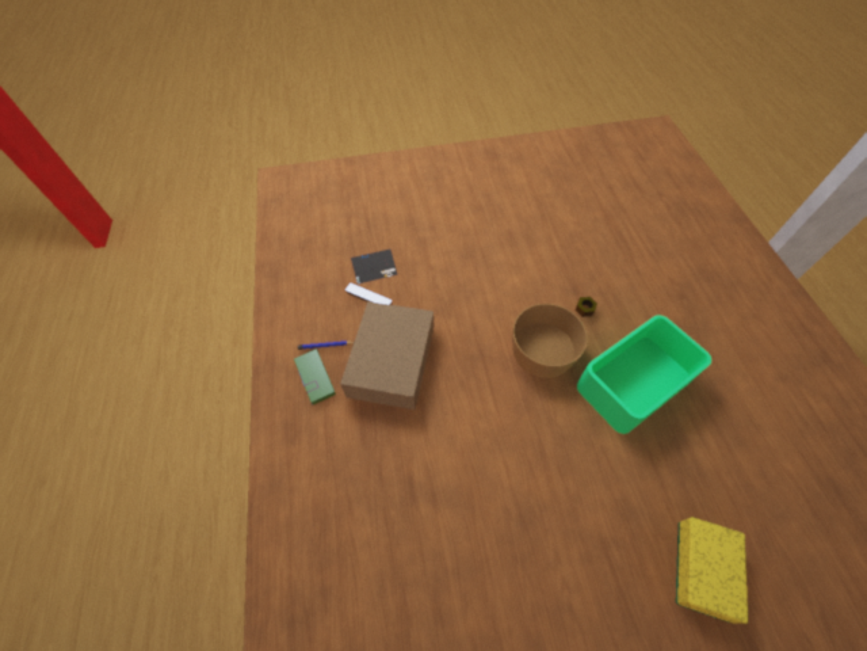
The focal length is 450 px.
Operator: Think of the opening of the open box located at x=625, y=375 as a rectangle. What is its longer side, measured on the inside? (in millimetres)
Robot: 163
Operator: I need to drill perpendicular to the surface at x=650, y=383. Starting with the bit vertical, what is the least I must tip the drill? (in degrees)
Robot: 0
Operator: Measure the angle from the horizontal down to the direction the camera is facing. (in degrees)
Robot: 58
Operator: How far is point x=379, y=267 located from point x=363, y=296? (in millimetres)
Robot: 74
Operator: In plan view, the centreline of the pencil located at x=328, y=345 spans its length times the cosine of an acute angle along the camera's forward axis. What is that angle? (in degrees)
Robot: 86
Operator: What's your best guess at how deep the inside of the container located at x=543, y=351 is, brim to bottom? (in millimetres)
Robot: 50
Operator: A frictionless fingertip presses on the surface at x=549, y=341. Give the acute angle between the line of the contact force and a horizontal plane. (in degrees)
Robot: 90
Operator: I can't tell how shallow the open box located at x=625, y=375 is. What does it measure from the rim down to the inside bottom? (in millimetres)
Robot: 61
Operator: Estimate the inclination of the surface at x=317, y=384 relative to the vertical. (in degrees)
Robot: 90
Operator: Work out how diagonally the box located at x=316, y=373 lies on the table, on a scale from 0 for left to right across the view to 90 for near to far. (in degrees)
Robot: 63
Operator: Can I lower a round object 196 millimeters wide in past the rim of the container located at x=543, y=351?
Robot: Nope.
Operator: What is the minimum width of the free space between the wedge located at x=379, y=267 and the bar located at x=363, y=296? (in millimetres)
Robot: 11
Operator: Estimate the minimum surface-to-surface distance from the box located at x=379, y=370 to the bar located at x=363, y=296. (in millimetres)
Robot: 19
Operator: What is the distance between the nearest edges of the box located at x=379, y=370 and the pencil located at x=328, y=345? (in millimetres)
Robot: 13
